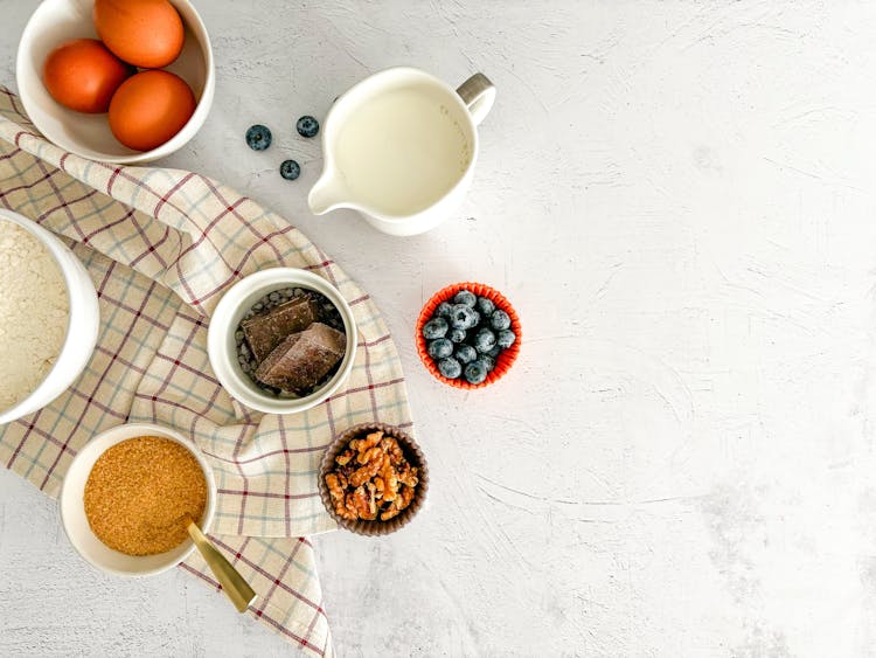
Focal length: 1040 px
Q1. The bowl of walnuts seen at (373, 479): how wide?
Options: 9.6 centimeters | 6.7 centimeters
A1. 6.7 centimeters

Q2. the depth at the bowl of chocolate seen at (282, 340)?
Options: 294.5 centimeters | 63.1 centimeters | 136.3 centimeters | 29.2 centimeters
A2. 63.1 centimeters

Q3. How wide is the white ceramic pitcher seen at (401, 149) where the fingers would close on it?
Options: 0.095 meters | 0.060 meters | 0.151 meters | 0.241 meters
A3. 0.095 meters

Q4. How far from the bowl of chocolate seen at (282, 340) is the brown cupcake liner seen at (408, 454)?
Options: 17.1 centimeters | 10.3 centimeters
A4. 10.3 centimeters

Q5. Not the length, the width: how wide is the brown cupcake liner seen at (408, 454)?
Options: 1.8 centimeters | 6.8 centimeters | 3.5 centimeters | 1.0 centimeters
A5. 6.8 centimeters

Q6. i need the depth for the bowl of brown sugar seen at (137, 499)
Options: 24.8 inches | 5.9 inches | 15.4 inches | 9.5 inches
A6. 24.8 inches

